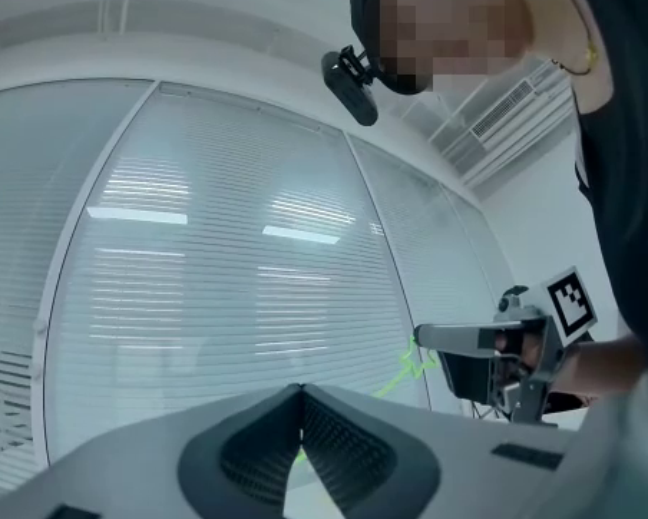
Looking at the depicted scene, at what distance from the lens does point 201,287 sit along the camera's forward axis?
479 mm

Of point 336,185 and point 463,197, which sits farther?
point 463,197

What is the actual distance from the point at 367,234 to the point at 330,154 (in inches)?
19.97

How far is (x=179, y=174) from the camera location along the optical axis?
58.8 centimetres

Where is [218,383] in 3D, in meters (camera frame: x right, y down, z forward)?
(-0.230, 0.276, 0.399)

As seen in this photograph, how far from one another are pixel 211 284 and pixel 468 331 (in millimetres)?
524

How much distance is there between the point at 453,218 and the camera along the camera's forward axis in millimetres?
1644

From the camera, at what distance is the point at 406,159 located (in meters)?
1.652

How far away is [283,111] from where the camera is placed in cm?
108.6

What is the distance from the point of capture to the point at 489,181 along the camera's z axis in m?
2.665

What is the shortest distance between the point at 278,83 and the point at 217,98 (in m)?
0.598

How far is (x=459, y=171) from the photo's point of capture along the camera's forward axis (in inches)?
108.34

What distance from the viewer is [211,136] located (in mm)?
740

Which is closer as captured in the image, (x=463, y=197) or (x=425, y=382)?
(x=425, y=382)

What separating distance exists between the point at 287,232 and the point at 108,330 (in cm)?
56.3

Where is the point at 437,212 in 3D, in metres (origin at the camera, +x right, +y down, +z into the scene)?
(0.824, -0.341, 1.489)

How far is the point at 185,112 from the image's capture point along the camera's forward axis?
73.7 cm

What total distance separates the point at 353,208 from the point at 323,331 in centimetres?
57.3

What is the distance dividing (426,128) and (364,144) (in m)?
1.753

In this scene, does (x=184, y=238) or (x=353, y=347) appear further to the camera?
(x=353, y=347)

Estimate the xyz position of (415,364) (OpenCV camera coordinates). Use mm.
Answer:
(338, 376, 713)

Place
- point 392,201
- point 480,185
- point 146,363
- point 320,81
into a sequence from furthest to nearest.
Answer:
point 480,185, point 320,81, point 392,201, point 146,363

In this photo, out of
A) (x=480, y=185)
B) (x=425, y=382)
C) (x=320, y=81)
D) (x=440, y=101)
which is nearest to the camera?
(x=425, y=382)
